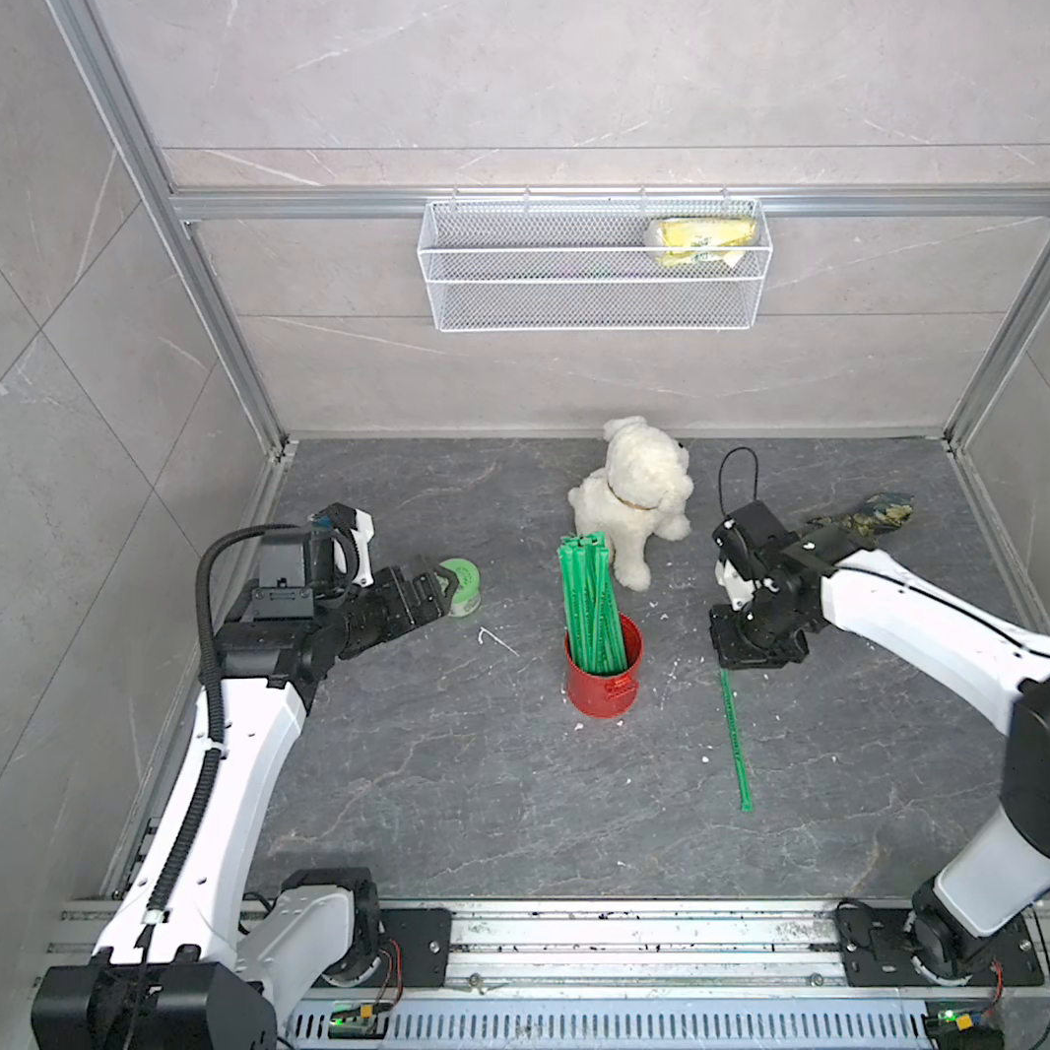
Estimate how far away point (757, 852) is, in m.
0.82
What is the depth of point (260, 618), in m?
0.59
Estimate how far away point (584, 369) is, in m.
1.17
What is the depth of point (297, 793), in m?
0.86
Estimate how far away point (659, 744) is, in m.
0.90
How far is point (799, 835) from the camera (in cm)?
82.6
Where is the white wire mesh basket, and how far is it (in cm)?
(691, 264), 90.9 cm
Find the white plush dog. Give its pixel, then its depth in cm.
(640, 494), 94.5 cm
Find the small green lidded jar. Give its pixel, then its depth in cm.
(467, 590), 99.1 cm
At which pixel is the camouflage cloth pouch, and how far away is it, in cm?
(882, 513), 107.3 cm
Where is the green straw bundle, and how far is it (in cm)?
(598, 638), 86.3 cm
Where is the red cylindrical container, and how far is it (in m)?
(602, 695), 0.853 m
